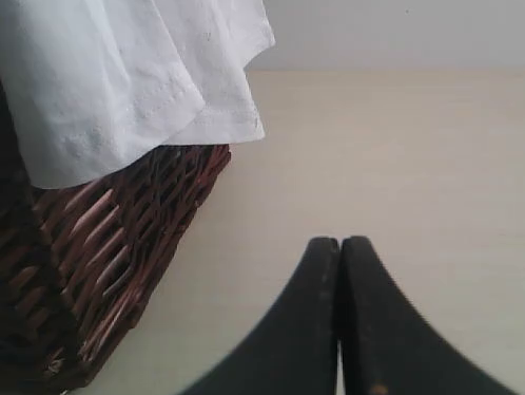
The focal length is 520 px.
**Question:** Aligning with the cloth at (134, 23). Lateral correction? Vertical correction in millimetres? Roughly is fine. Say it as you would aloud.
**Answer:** left by eighty-four millimetres, up by thirty-nine millimetres

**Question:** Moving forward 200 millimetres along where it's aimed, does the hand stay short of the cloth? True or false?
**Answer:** false

